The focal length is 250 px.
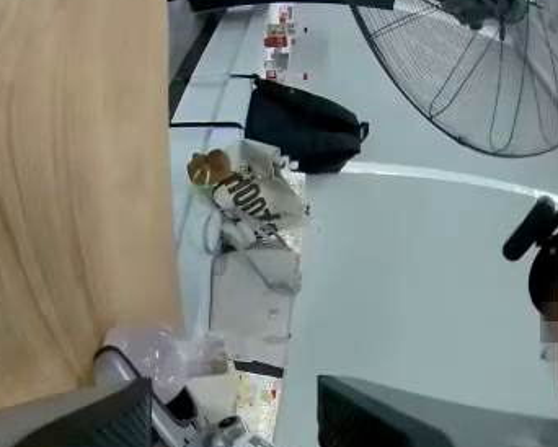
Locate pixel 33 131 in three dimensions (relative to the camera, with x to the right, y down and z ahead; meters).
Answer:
(-0.159, -0.069, 0.115)

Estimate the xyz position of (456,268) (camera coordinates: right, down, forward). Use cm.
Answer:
(70.4, 15.6, 87.3)

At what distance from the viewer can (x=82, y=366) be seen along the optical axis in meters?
0.15

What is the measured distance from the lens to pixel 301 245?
0.95 meters

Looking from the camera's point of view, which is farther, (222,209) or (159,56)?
(222,209)

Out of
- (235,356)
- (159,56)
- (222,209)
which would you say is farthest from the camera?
(222,209)

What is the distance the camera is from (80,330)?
152mm

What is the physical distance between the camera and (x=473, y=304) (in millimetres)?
801

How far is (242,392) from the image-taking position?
1.939 ft

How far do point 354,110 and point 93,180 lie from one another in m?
1.35

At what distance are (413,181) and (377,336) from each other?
2.266 feet

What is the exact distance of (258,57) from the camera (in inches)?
44.77

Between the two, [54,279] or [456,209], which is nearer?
[54,279]

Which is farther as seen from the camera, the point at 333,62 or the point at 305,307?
the point at 333,62

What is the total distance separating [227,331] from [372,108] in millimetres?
1290

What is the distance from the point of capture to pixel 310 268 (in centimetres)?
91.1

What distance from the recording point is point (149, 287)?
25.6cm

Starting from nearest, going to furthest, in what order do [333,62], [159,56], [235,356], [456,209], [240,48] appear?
1. [159,56]
2. [235,356]
3. [456,209]
4. [240,48]
5. [333,62]

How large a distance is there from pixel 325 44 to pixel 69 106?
1.86 metres

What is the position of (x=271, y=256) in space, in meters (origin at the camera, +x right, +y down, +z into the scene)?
(-0.021, 0.097, 0.714)

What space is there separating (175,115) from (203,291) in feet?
2.47

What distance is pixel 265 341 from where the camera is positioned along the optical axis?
27.27 inches

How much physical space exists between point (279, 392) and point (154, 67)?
2.899ft
